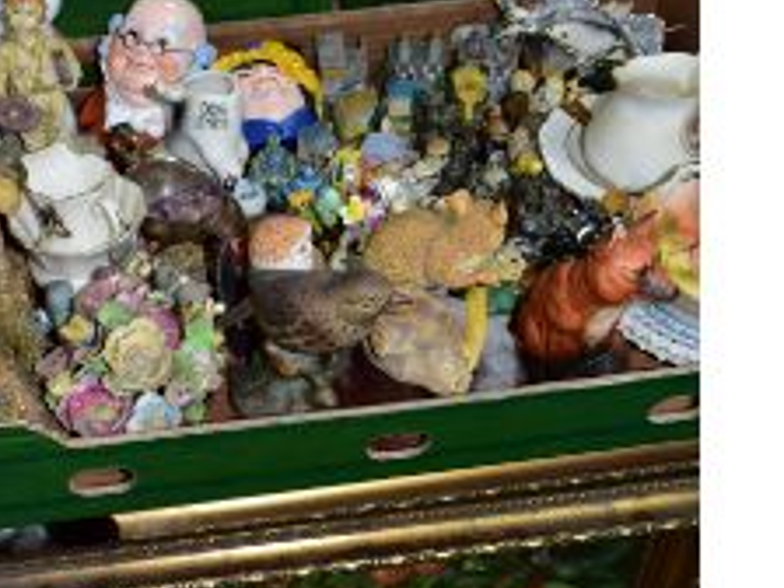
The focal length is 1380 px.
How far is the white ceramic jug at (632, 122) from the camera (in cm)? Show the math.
Edge pixels: (639, 56), (639, 193)
True size ≈ 9.3 cm
Apparent size = 193 - 56 = 137 px
Distance from the camera = focal length · true size / apparent size = 1380 · 9.3 / 137 = 93.7 cm
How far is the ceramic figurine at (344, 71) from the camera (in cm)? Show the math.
Edge pixels: (335, 29), (335, 102)
True size ≈ 5.9 cm
Apparent size = 102 - 29 = 73 px
Distance from the camera = focal length · true size / apparent size = 1380 · 5.9 / 73 = 111.5 cm
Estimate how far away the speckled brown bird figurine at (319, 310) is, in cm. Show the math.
Edge pixels: (309, 222), (309, 406)
True size ≈ 12.2 cm
Apparent size = 406 - 222 = 184 px
Distance from the camera = focal length · true size / apparent size = 1380 · 12.2 / 184 = 91.5 cm
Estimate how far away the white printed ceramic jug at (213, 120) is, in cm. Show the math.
Edge pixels: (220, 70), (220, 182)
True size ≈ 8.3 cm
Apparent size = 182 - 70 = 112 px
Distance from the camera = focal length · true size / apparent size = 1380 · 8.3 / 112 = 102.3 cm
